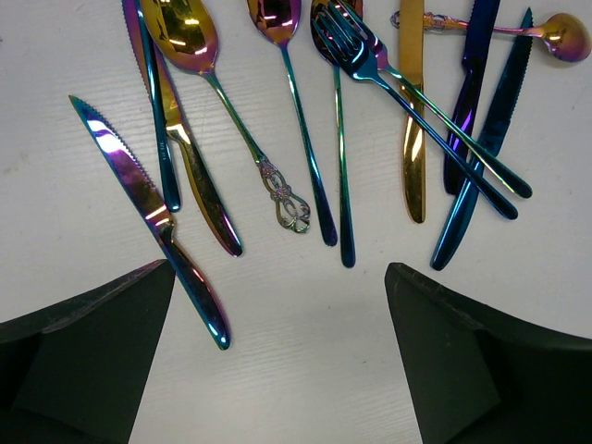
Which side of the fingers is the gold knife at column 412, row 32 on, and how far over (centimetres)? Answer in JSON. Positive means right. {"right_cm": 9.4}
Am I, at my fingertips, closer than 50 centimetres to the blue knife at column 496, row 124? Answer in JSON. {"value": true}
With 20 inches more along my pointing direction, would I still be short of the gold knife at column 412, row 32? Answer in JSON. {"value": false}
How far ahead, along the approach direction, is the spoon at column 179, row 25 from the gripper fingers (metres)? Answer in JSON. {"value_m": 0.171}
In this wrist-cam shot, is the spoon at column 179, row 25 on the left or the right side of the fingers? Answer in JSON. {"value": "left"}
